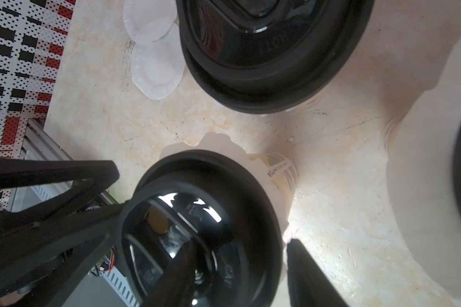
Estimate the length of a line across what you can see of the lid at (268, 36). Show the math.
Actual size: about 7.6 cm
Opposite edges: (180, 36), (360, 36)
Size in pixels = 360 - 180 = 180 px
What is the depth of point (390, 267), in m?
0.22
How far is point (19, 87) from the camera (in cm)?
44.0
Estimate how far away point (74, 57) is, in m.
0.41
